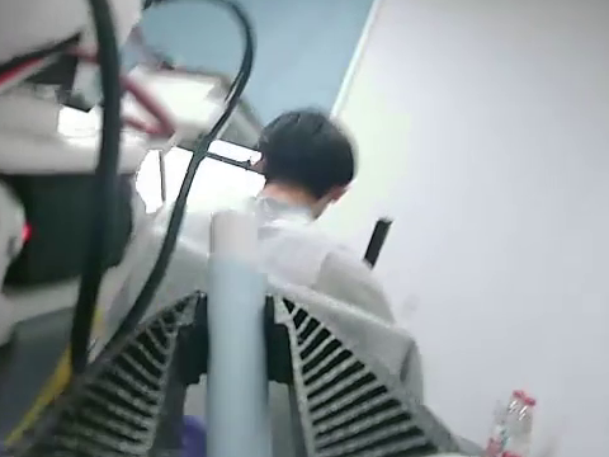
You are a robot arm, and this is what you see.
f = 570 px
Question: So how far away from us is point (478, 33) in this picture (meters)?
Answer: 2.31 m

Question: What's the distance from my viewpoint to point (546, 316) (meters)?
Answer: 2.03 m

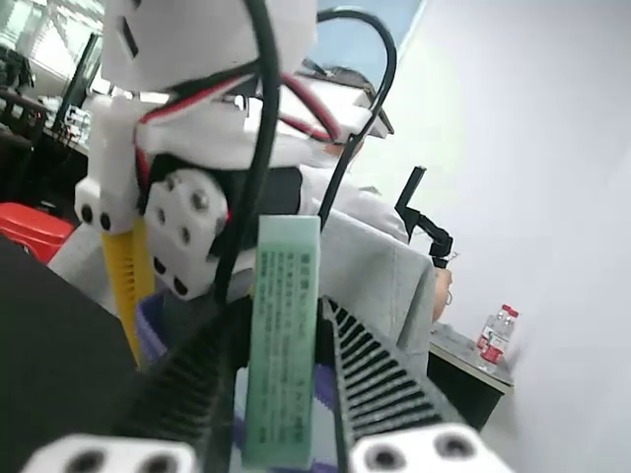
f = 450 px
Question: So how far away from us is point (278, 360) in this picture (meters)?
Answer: 0.12 m

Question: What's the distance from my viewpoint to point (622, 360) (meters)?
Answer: 1.37 m

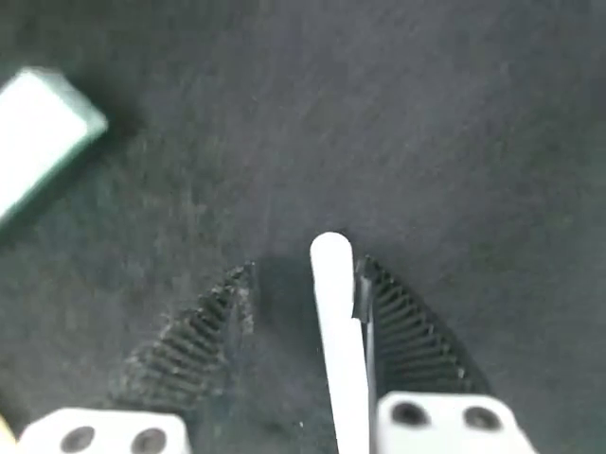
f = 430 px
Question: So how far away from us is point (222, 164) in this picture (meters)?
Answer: 0.12 m

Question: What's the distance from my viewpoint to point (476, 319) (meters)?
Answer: 0.14 m

